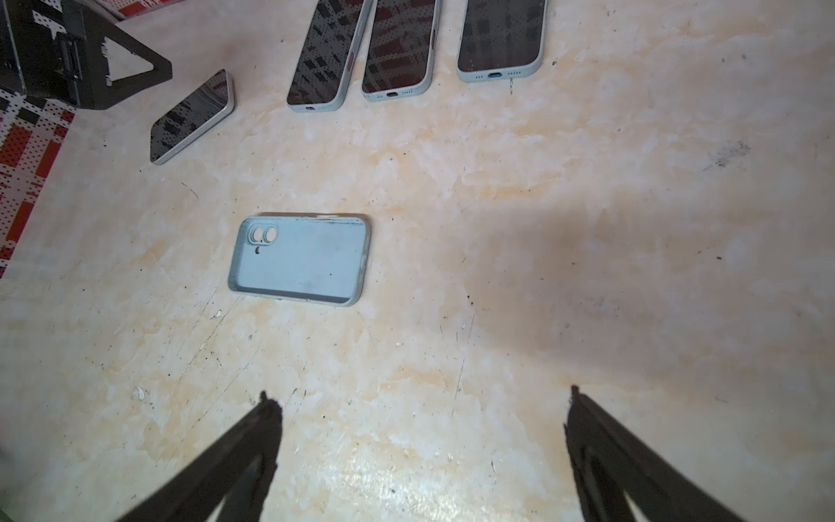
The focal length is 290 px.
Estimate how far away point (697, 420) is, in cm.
16.2
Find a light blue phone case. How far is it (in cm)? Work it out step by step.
Pixel: (300, 260)
Opposite edges: (294, 300), (304, 213)
Size in pixels = sqrt((304 - 294)^2 + (300 - 213)^2) = 88 px
Physical size: about 7.8 cm
Depth = focal length * physical size / size in pixels = 290 * 7.8 / 88 = 25.7 cm
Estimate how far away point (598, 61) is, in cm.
23.2
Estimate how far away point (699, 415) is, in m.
0.162
